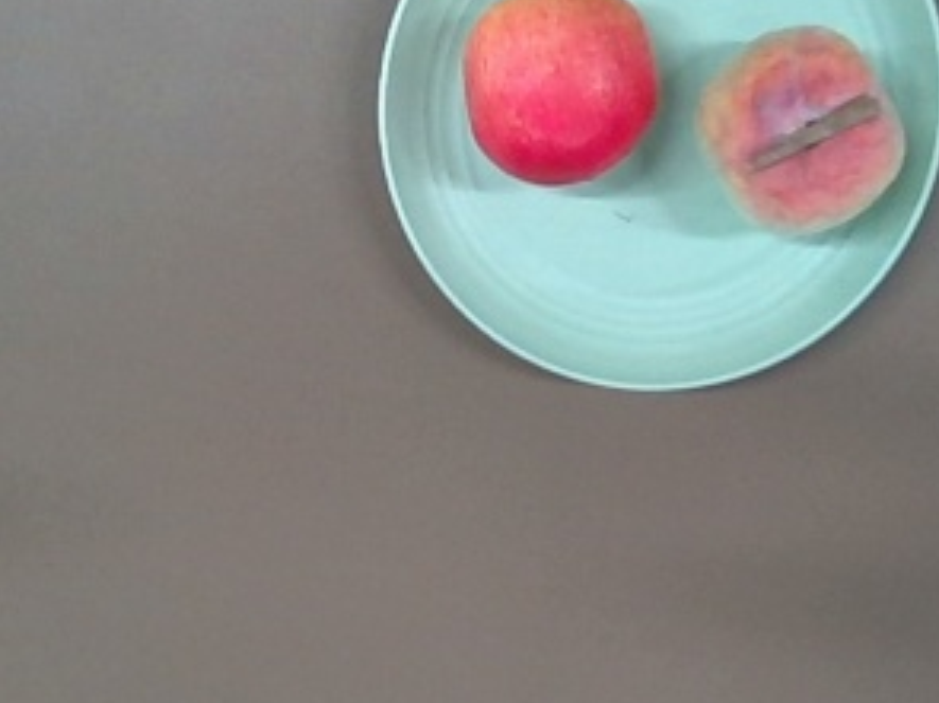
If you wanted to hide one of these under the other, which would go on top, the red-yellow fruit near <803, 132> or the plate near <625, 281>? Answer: the plate
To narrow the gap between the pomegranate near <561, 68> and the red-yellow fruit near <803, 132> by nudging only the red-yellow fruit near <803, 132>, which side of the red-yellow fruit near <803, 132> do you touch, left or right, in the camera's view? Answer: right
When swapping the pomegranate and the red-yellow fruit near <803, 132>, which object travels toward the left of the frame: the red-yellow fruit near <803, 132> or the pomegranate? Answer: the red-yellow fruit
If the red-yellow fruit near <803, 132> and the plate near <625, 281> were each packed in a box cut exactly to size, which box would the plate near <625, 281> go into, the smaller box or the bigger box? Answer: the bigger box
